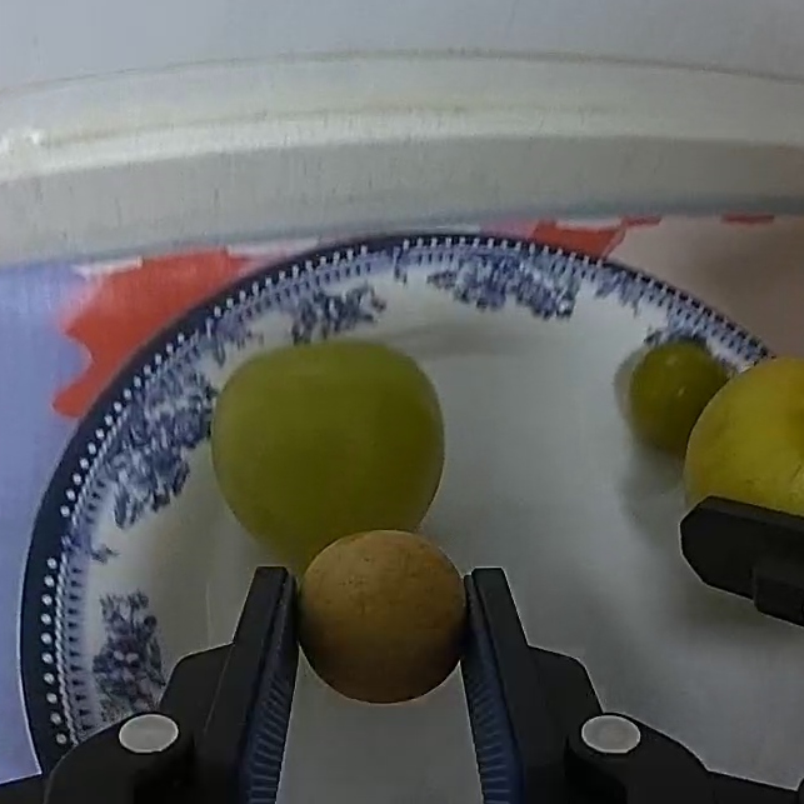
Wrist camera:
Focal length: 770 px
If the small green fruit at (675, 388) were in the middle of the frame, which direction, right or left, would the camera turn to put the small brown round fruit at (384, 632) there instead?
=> left
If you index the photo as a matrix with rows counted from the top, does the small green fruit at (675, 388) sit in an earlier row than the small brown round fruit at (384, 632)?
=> yes
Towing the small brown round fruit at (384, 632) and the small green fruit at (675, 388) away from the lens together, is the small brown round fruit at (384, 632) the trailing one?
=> yes
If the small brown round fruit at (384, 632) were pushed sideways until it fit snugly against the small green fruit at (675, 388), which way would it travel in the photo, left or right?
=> right
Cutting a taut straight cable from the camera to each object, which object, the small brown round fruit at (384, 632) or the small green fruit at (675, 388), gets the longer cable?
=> the small green fruit
